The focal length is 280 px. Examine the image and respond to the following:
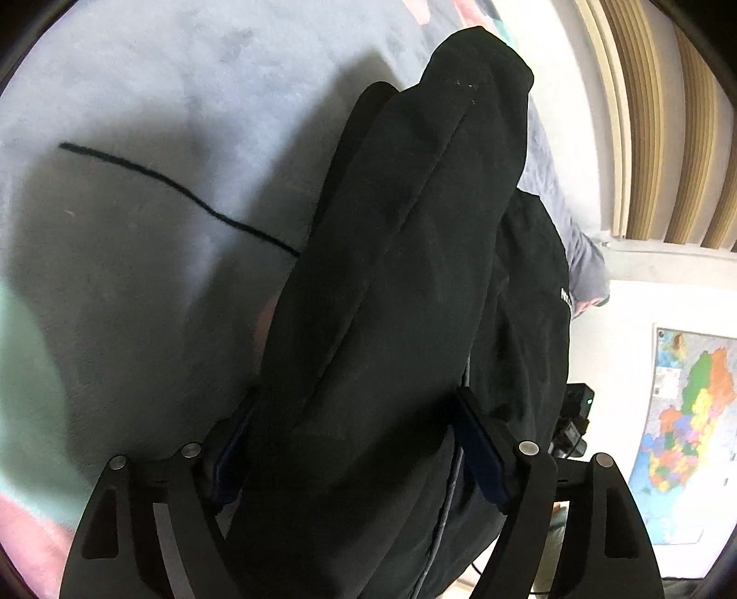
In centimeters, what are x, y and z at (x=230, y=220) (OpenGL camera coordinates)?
(-4.9, 3.5, -9.4)

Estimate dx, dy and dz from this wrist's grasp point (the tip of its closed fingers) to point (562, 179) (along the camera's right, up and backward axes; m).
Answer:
(0.624, 0.453, -0.529)

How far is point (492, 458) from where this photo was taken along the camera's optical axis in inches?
2.69

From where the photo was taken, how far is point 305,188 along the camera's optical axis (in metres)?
0.12

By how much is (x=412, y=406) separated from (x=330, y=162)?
115 millimetres

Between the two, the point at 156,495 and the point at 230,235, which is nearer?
the point at 156,495

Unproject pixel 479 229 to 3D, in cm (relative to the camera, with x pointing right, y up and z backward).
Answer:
(5.1, 3.7, -11.4)

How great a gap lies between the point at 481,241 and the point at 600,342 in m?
1.17

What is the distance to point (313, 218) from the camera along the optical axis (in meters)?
0.12

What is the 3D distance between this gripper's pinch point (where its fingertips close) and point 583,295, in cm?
102.5

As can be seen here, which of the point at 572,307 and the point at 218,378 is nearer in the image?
the point at 218,378

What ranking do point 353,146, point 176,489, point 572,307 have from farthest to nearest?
1. point 572,307
2. point 353,146
3. point 176,489

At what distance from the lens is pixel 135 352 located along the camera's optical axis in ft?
0.24

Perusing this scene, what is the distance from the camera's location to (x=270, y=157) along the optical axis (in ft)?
0.33

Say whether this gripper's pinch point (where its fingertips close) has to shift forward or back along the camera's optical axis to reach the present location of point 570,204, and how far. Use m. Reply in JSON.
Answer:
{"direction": "forward", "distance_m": 0.604}

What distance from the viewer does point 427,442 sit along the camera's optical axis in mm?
95

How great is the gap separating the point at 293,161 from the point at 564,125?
80.5cm

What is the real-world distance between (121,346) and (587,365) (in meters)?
1.27

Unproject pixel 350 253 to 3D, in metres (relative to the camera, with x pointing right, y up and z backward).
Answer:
(-0.004, 0.018, -0.086)

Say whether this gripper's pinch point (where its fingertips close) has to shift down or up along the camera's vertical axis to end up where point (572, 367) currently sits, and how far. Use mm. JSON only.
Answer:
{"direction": "down", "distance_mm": 180}

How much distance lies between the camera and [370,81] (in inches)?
5.29

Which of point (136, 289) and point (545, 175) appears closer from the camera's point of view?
point (136, 289)

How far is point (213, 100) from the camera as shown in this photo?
77mm

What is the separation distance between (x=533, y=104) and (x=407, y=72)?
21.65 inches

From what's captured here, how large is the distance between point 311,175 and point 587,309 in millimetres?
1234

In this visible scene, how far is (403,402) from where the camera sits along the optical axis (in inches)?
3.66

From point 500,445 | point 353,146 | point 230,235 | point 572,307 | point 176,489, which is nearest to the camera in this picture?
point 176,489
